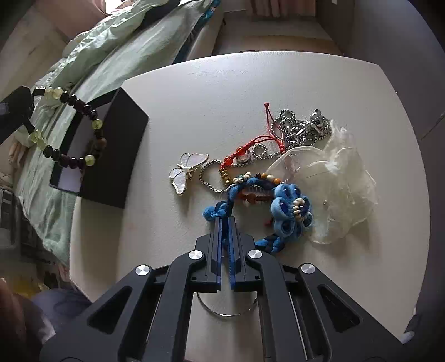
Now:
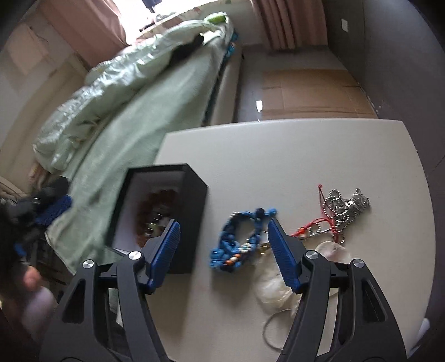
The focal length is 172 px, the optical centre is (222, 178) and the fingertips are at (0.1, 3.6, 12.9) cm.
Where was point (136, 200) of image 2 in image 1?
[81, 141]
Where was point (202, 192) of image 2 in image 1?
[140, 121]
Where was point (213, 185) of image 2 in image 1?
[153, 116]
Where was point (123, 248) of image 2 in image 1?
[66, 188]
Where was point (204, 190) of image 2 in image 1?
[143, 119]
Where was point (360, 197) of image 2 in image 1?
[320, 117]
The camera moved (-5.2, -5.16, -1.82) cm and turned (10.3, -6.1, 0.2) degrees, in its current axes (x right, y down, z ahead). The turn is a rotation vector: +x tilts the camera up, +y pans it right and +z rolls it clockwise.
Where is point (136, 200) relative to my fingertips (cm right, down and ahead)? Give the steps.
In image 1: (81, 141)
Lens distortion: too large to triangulate
Depth by eye ~ 22.6 cm
Right of the camera ~ -12.6 cm
Down from the camera ~ 3.2 cm
From the fingertips = (right, down, depth) - fingertips = (-12.6, 3.2, 22.6) - (0.1, 3.6, 12.9) = (-12.7, -0.4, 9.7) cm
Is that point where the fingertips would close? no
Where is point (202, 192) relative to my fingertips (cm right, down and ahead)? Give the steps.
In image 1: (140, 121)
Lens distortion: too large to triangulate
Depth by eye ~ 20.9 cm
Right of the camera = (x - centre x) * depth / focal length = (202 - 222) * 20.9 / 172 = -2.4 cm
Down from the camera = (y - centre y) * depth / focal length = (192 - 178) * 20.9 / 172 = 1.7 cm
From the fingertips = (right, down, depth) - fingertips = (-2.4, 1.7, 20.9) - (0.1, 3.6, 12.9) = (-2.5, -1.9, 8.0) cm
Is that point where the fingertips would close? no
